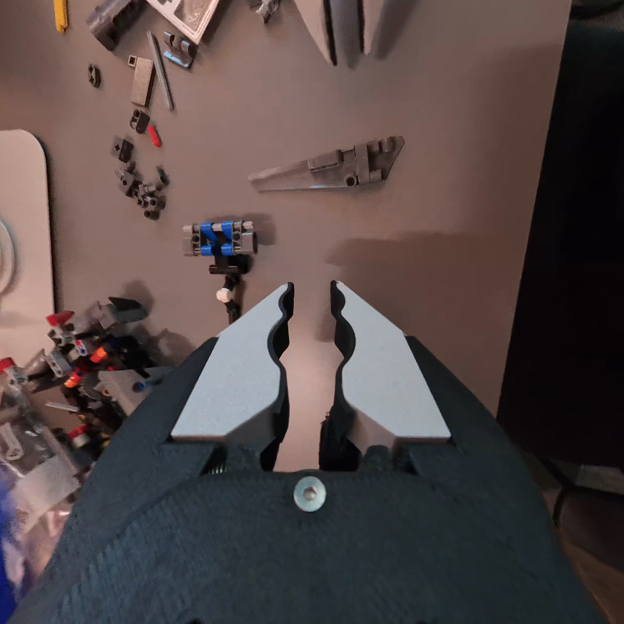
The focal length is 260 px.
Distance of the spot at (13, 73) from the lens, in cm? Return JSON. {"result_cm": 23.5}
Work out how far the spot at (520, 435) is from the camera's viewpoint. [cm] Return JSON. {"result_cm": 29.0}
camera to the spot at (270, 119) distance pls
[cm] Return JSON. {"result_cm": 18.5}
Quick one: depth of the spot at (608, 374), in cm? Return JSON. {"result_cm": 23.7}
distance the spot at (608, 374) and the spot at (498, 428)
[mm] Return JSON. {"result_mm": 284}
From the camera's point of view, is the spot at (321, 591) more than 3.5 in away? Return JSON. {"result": false}
